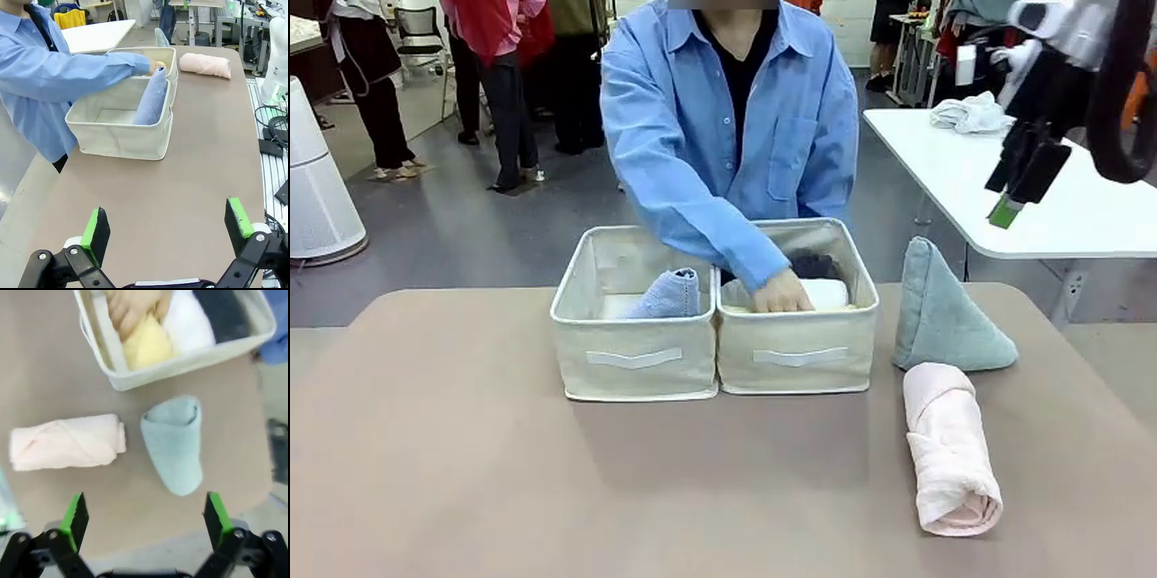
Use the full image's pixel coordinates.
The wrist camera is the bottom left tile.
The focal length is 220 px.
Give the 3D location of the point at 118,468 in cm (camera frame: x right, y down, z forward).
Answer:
(-5.1, 6.9, 43.3)

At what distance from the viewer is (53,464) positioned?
36.3 centimetres

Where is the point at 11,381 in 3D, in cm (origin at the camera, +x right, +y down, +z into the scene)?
(-28.2, -11.4, 39.7)

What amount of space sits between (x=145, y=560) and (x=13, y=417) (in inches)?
58.47

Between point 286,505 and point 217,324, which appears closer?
point 217,324

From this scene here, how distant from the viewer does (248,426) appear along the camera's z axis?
437 millimetres

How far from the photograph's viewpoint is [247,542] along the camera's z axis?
86mm

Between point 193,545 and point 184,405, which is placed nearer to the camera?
point 184,405

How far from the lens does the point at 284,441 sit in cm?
104.7

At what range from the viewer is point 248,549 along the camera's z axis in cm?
8.4

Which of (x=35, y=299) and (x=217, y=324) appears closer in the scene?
(x=217, y=324)

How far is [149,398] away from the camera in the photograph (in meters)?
0.417

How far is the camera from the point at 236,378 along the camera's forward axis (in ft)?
1.380

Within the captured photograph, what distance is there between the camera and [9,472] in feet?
1.375

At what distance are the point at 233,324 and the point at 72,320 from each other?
0.313 meters

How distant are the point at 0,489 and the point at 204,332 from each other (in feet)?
2.237

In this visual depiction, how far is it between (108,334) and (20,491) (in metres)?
0.390

